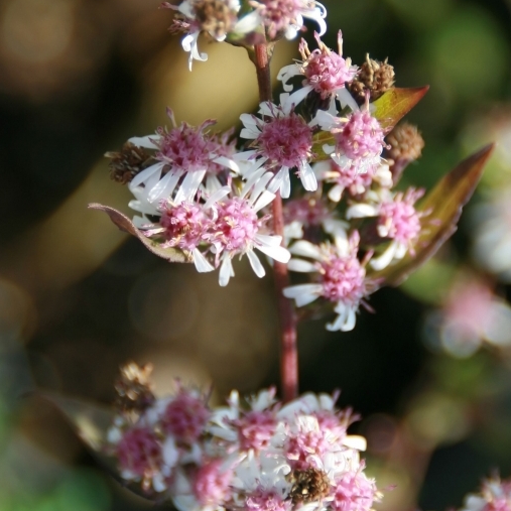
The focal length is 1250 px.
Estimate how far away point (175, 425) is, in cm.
15.7
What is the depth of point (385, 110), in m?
0.140
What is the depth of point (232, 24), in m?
0.132
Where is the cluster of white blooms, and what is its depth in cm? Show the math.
Position in the image: (251, 175)
Endpoints: (118, 178), (417, 190)
Span in pixels = sqrt((417 - 118)^2 + (190 - 178)^2) = 299 px
Actual span: about 3.4 cm
Depth = focal length * actual span / span in pixels = 1250 * 3.4 / 299 = 14.2 cm
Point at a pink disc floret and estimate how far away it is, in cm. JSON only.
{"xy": [286, 140], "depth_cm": 13.8}
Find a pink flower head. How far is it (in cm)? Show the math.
Position in the image: (244, 229)
Endpoints: (226, 284), (248, 181)
Span in pixels = sqrt((248 - 226)^2 + (284 - 181)^2) = 105 px
Actual span: about 1.2 cm
Depth = focal length * actual span / span in pixels = 1250 * 1.2 / 105 = 14.3 cm
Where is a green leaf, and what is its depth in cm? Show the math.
Position in the image: (440, 214)
Endpoints: (394, 284), (487, 145)
Span in pixels = sqrt((487 - 394)^2 + (284 - 145)^2) = 167 px
Actual span: about 2.0 cm
Depth = focal length * actual span / span in pixels = 1250 * 2.0 / 167 = 15.0 cm
